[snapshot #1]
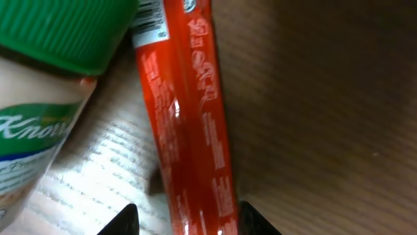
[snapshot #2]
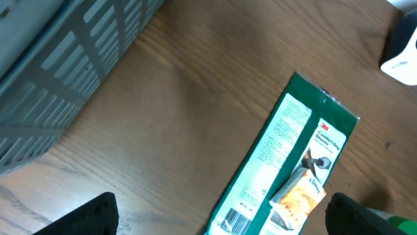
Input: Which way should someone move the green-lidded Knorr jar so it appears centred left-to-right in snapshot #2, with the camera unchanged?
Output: left
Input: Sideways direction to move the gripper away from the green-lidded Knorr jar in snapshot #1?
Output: right
